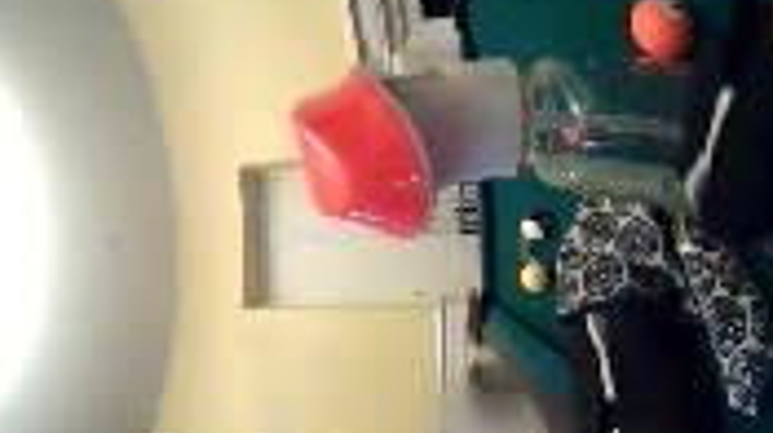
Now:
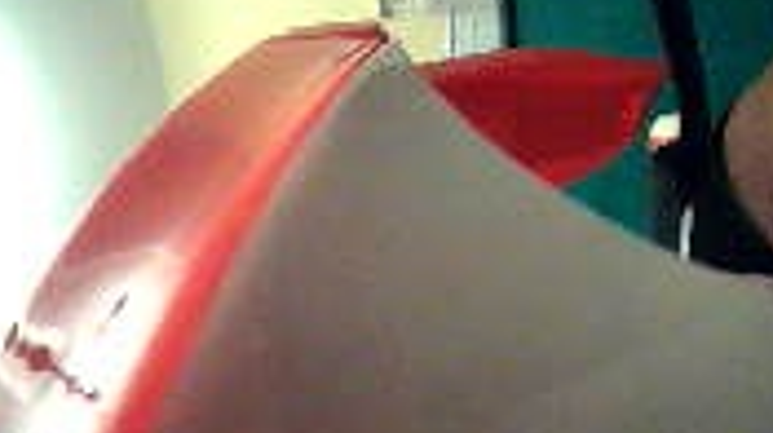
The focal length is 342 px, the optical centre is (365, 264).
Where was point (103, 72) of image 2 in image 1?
[107, 141]
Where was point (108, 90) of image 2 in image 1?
[111, 158]
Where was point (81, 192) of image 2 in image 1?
[86, 254]
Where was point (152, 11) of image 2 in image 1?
[151, 83]
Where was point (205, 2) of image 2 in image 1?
[200, 75]
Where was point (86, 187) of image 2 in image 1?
[90, 250]
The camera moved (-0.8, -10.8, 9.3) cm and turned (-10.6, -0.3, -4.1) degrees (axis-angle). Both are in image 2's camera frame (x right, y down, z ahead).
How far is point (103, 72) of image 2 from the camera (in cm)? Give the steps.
Same point in image 1: (107, 141)
Lens distortion: too large to triangulate
Depth: about 240.0 cm
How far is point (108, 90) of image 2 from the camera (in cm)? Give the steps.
Same point in image 1: (111, 158)
Lens distortion: too large to triangulate
Depth: about 249.5 cm
